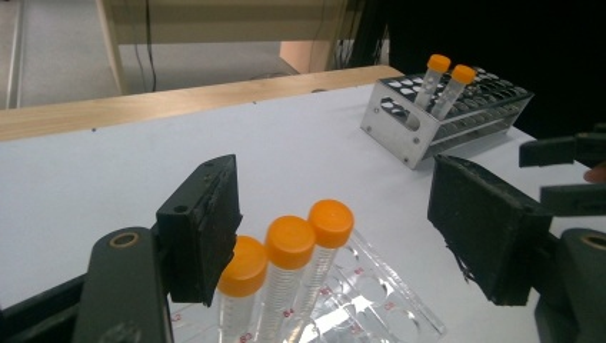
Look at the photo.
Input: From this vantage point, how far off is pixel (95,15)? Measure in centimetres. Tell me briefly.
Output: Pixel (95,15) lies at roughly 243.4 cm from the camera.
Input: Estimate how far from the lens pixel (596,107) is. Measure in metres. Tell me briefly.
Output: From the viewpoint of this photo, pixel (596,107) is 0.821 m away.
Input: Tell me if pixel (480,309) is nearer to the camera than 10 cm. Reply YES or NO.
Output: NO
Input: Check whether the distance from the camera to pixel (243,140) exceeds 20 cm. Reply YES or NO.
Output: YES
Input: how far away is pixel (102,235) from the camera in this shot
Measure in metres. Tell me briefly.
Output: The distance between the lens and pixel (102,235) is 0.247 m.
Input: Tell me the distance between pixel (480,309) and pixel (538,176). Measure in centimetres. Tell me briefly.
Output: The 3D distance between pixel (480,309) and pixel (538,176) comes to 26.6 cm.
